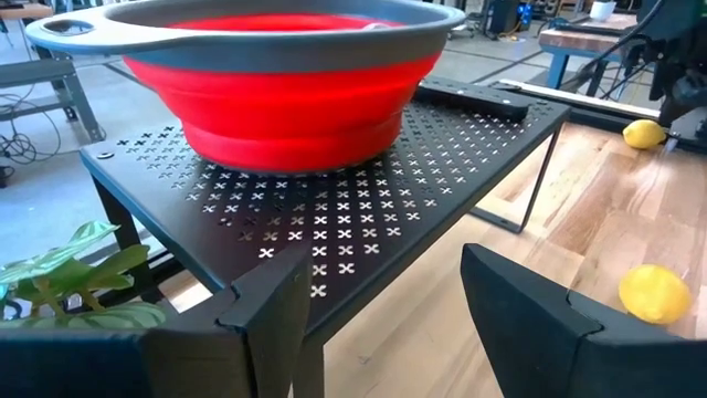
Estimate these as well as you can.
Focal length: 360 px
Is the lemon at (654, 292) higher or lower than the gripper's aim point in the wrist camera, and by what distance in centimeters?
down by 10.6 cm

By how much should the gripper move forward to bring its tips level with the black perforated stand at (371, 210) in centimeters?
7.9 cm

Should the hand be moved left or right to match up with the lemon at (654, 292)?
right

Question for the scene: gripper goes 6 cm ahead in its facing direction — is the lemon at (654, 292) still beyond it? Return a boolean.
true

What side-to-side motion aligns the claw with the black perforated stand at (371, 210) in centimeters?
left by 0.2 cm

